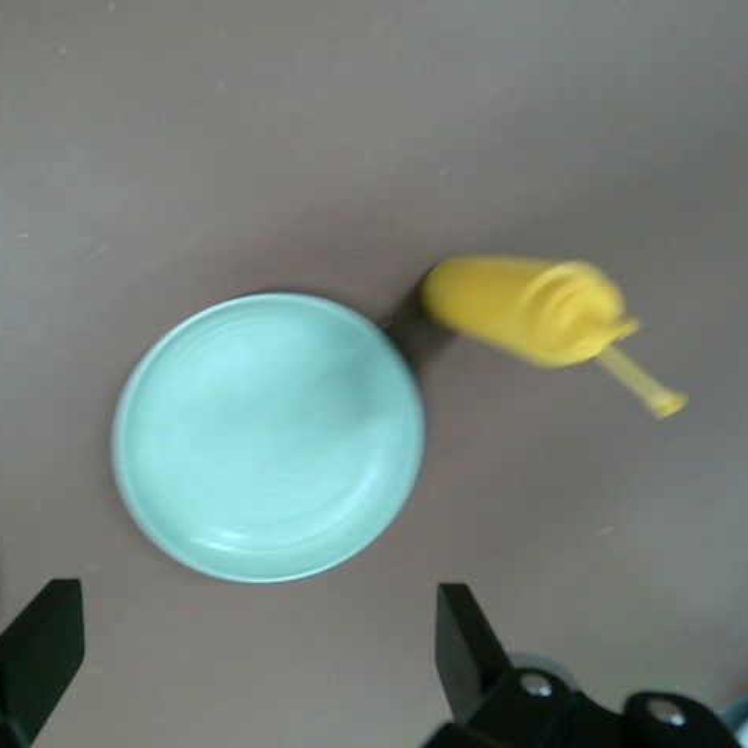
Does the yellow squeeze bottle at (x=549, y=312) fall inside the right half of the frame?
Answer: Yes
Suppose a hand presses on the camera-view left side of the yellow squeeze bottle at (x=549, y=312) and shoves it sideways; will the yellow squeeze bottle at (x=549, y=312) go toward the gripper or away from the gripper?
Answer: Away from the gripper
